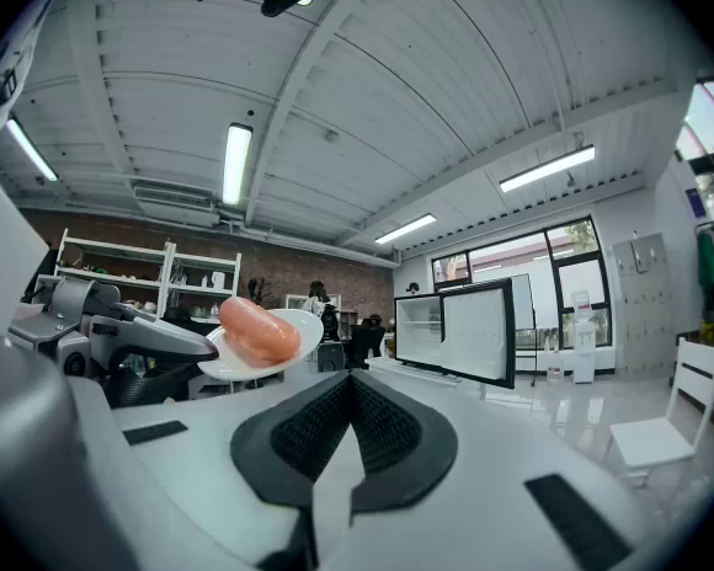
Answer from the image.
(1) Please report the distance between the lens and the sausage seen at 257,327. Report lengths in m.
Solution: around 0.155 metres
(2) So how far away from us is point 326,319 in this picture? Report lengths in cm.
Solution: around 203.3 centimetres
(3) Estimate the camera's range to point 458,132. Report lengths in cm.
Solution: around 145.5 centimetres
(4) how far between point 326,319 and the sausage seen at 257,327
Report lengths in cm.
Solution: around 192.3 centimetres
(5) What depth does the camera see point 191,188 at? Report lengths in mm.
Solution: around 2033 millimetres
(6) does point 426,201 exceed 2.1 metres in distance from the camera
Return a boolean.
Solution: true
